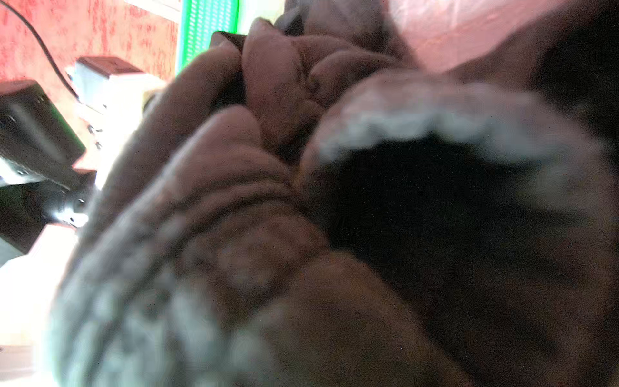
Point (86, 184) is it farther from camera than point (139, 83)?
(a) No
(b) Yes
(b)
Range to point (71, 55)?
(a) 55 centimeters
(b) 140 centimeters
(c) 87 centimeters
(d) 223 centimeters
(a)
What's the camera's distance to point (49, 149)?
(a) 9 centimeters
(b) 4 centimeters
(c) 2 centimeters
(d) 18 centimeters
(d)
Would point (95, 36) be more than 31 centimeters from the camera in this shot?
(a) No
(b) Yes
(b)
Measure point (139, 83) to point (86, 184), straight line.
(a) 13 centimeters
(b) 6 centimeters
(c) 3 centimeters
(a)
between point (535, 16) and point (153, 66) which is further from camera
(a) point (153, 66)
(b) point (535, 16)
(a)
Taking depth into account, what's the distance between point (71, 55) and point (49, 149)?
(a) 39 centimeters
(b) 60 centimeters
(b)
